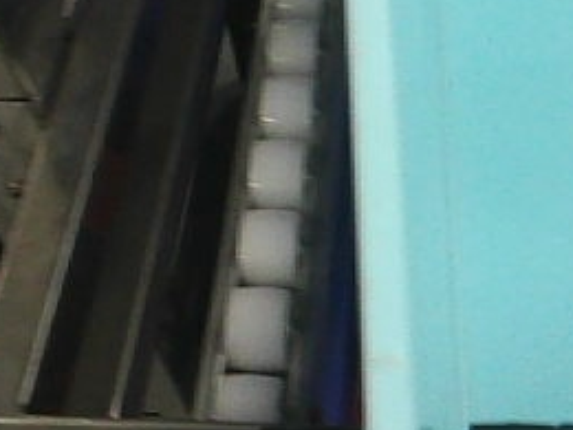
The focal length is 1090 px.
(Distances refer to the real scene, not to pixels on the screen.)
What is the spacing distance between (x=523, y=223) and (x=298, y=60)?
11.54 inches

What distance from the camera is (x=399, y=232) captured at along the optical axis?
11.1 cm

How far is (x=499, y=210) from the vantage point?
0.208 m

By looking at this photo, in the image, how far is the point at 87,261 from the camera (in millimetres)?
398

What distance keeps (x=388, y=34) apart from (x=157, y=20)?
358 mm

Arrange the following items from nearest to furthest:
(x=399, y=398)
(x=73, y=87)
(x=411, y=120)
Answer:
(x=399, y=398)
(x=411, y=120)
(x=73, y=87)

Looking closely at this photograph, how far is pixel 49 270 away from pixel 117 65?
0.307 ft

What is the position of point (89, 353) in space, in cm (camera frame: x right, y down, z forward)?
(-6.7, 4.8, 38.5)

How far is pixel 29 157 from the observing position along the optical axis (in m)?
0.422

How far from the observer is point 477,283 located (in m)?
0.209

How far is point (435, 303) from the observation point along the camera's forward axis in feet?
0.410

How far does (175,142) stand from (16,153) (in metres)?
0.061

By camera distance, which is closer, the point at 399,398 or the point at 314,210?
the point at 399,398

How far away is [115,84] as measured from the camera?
43.3cm

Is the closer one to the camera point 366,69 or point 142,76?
point 366,69

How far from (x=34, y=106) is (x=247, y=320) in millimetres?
112

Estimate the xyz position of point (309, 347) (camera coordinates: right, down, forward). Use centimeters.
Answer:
(0.9, 4.9, 40.5)

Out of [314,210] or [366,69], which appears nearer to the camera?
[366,69]

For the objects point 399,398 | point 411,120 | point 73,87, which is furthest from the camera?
point 73,87

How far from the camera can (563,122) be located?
0.204 metres

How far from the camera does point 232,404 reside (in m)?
0.388

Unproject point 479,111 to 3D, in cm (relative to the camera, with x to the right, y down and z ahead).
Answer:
(3.8, -2.0, 21.0)

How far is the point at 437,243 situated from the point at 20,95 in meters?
0.292
